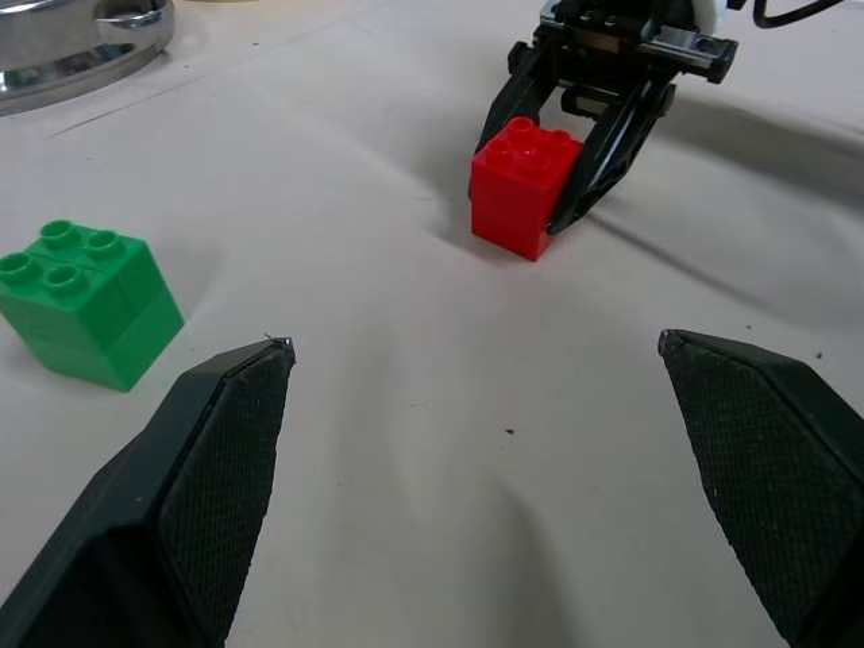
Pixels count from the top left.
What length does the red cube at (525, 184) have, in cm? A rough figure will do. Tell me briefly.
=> Around 5 cm long.
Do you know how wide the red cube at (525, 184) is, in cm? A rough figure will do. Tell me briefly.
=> About 3 cm.
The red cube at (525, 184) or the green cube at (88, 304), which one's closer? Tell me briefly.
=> The green cube, it seems.
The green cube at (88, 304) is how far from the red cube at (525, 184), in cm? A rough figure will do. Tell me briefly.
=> Looks like 14 cm.
